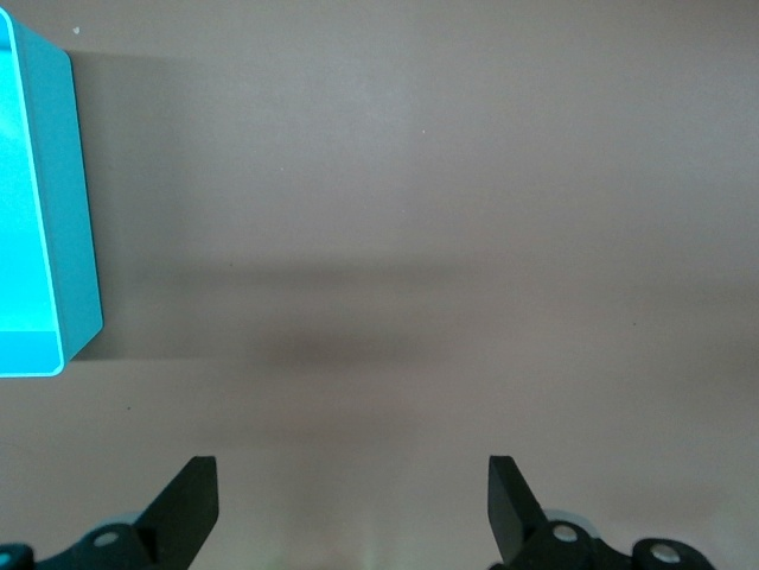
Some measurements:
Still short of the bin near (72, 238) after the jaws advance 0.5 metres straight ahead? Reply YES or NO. NO
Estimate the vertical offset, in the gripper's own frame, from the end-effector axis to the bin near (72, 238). 0.088 metres up
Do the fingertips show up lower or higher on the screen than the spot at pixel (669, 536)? higher
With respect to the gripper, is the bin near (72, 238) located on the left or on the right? left
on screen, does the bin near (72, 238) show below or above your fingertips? above
